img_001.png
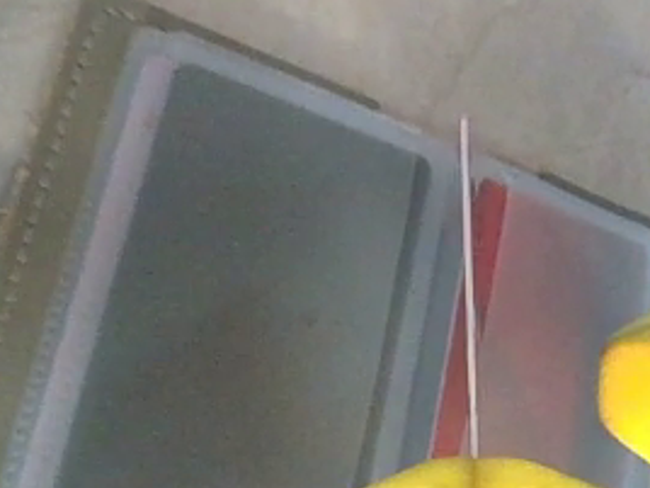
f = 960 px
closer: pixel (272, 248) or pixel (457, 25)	pixel (272, 248)
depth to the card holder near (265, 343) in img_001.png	0.165 metres
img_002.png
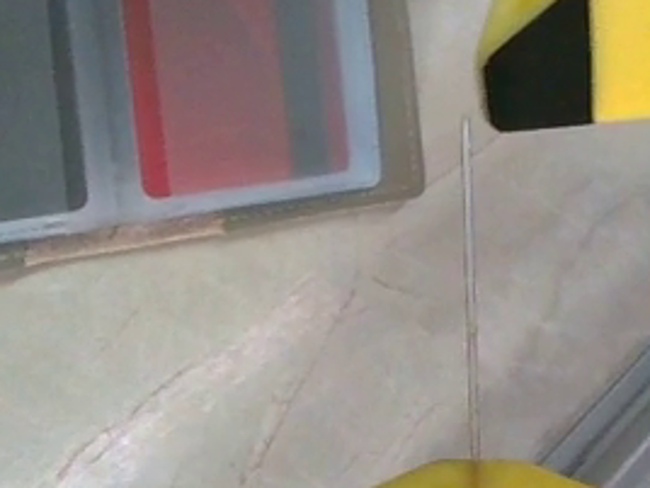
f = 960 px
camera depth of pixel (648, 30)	0.146 metres
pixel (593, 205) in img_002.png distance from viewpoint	0.299 metres
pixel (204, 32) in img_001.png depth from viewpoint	0.173 metres
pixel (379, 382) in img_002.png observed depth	0.254 metres
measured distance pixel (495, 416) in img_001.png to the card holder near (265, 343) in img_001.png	0.051 metres
